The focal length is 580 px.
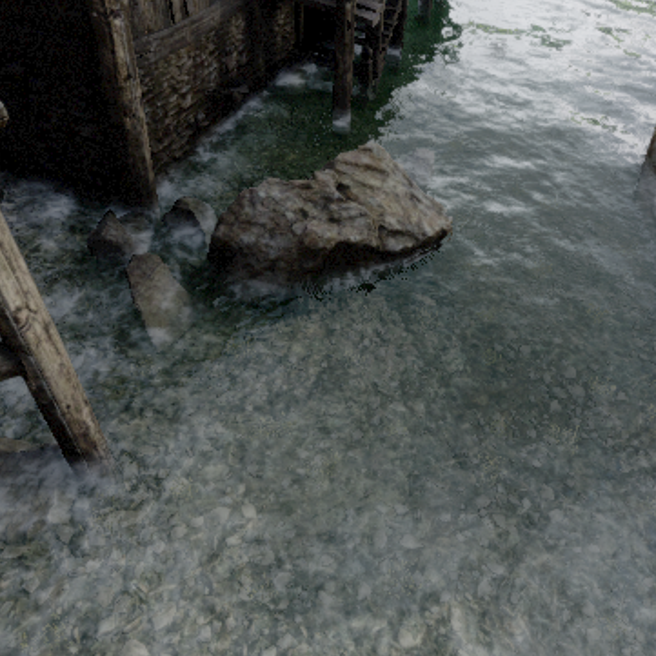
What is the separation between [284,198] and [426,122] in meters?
7.35

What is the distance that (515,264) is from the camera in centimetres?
1109

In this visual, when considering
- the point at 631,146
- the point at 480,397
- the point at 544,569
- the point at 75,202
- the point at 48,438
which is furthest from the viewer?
the point at 631,146

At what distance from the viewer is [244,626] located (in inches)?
247

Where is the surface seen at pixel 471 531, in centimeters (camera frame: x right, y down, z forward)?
(182, 253, 711)

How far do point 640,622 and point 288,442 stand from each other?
15.6ft

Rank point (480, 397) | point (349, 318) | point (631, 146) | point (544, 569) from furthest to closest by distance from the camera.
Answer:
point (631, 146) → point (349, 318) → point (480, 397) → point (544, 569)

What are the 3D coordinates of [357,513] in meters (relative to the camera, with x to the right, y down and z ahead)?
(0.40, 2.31, 7.24)

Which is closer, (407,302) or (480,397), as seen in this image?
(480,397)

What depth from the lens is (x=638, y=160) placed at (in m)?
13.9

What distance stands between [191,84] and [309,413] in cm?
693

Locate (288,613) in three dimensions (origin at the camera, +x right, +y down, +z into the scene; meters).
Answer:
(-0.40, 3.09, 6.38)

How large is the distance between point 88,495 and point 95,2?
6.62 meters

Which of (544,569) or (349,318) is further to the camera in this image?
(349,318)

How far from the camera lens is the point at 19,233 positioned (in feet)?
32.9

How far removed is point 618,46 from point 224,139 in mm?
16463

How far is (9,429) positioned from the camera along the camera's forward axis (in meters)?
7.68

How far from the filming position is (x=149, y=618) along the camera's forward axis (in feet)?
20.6

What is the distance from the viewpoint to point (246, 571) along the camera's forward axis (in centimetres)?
665

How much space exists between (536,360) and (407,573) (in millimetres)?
4257

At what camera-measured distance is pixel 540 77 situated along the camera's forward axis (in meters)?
18.0

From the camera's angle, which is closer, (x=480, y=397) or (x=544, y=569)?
(x=544, y=569)

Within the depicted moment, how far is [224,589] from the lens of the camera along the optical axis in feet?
21.4
